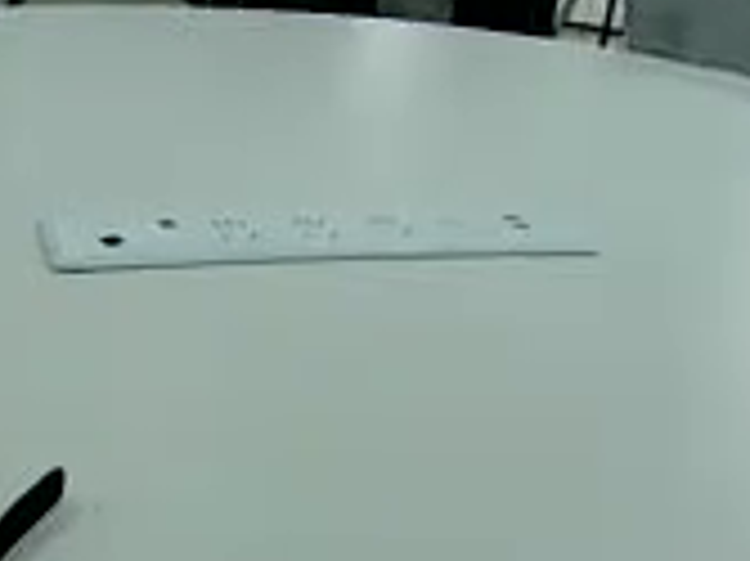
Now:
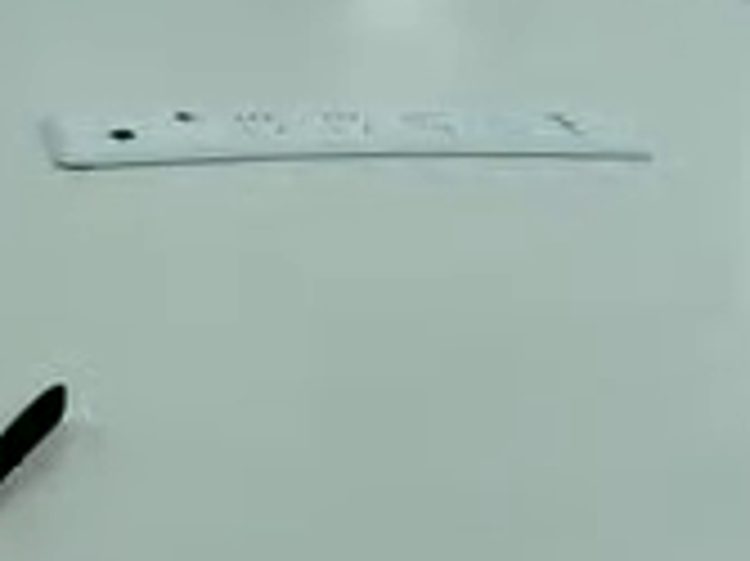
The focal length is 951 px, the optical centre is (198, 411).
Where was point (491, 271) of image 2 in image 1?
[455, 363]
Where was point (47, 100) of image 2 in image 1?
[40, 204]
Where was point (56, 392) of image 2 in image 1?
[55, 475]
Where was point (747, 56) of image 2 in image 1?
[725, 147]
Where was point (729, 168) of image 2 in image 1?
[688, 258]
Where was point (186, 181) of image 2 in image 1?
[177, 284]
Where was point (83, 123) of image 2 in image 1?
[75, 228]
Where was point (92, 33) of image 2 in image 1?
[87, 136]
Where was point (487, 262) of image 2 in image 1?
[451, 355]
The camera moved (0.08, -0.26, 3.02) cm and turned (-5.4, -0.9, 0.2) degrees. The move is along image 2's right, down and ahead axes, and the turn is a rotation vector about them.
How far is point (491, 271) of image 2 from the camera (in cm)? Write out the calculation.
In image 1: (455, 363)
Lens distortion: too large to triangulate
Estimated depth ≈ 32.0 cm
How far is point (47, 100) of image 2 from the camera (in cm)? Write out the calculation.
In image 1: (40, 204)
Lens distortion: too large to triangulate
Estimated depth ≈ 41.0 cm
